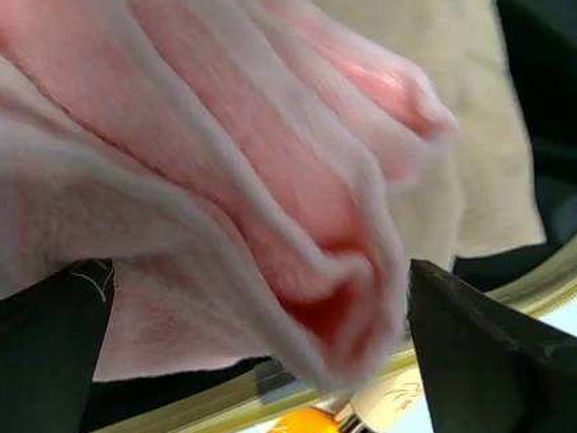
distance from the spot at [271, 280] to the towel at [193, 152]?
a: 0.8 inches
b: 3.2 inches
c: 6.5 inches
d: 1.6 inches
d
distance from the spot at [154, 162] to the beige garment at [455, 57]?
a: 2.3 inches
b: 4.5 inches
b
distance from the spot at [238, 229] to the spot at [201, 117]?
a: 2.4 inches
b: 1.2 inches
b
distance from the spot at [197, 257] to the spot at [531, 141]?
a: 7.0 inches
b: 10.4 inches
a
What's the extra depth of the spot at [531, 141] beyond the towel at [193, 152]?
a: 7.1 inches
b: 11.9 inches
c: 4.3 inches
d: 2.6 inches
c
What depth does the camera see the beige garment at [455, 57] at?
a: 14.5 inches
b: 7.3 inches
b
the camera and the spot at [201, 117] less than 3 inches apart?
a: Yes
b: No
b
